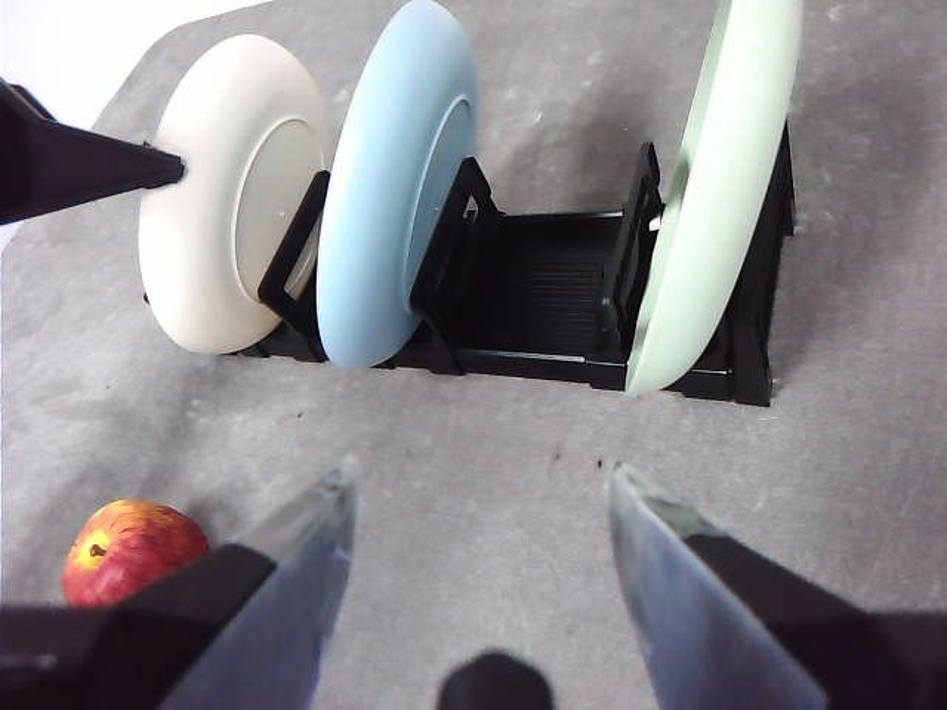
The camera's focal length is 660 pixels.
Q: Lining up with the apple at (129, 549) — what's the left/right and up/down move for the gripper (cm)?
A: 20.0 cm left, then 16.8 cm down
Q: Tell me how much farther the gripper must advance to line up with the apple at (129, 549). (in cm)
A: 19.7 cm
